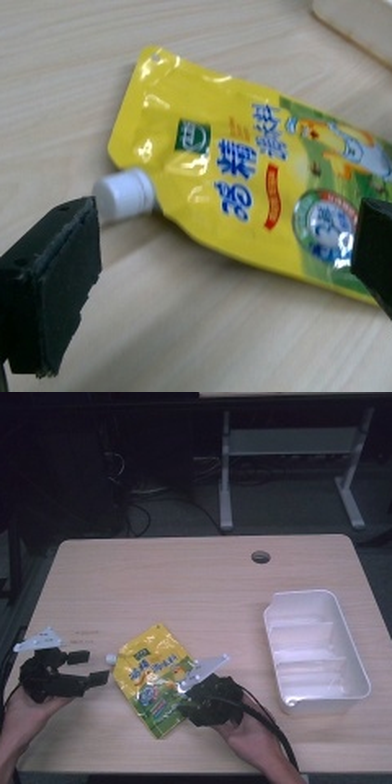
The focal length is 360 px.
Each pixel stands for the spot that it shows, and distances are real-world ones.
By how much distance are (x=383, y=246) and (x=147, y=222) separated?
121mm

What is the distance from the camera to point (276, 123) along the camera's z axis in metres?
0.231

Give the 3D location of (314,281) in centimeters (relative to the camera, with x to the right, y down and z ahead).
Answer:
(5.8, 4.2, 17.3)

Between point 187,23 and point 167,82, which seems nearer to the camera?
point 167,82

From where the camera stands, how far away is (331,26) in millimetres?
378

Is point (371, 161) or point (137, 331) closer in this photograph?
point (137, 331)

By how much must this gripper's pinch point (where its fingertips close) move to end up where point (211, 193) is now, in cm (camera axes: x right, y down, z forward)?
(-0.2, -0.9, 6.9)

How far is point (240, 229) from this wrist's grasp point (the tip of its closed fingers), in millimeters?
65

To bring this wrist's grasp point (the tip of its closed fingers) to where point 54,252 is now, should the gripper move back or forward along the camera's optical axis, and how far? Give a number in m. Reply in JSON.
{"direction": "back", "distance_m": 0.042}

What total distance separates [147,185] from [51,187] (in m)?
0.054

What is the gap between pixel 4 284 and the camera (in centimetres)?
6.4

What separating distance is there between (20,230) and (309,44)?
1.019ft

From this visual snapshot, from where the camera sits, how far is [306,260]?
0.178 meters

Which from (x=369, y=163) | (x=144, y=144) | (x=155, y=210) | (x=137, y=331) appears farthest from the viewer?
(x=369, y=163)

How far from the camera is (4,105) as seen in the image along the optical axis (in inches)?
8.08

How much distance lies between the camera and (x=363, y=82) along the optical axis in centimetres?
33.1

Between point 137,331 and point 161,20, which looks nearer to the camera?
point 137,331

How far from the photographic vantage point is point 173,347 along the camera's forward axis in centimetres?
15.4

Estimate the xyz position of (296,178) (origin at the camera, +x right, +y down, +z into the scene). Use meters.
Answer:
(0.057, -0.010, 0.200)

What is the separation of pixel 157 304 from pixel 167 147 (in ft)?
0.271

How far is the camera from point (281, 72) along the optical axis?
30.2 cm

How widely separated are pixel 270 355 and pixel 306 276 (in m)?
0.041

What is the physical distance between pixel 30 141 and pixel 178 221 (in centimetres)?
9.7

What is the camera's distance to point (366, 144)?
0.241 metres

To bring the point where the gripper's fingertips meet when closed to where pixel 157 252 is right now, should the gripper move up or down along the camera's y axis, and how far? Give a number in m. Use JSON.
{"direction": "down", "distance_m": 0.021}

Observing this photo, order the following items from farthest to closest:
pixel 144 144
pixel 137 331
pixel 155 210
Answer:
pixel 144 144 > pixel 155 210 > pixel 137 331

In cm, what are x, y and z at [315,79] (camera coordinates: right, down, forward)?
(10.6, -10.3, 31.1)
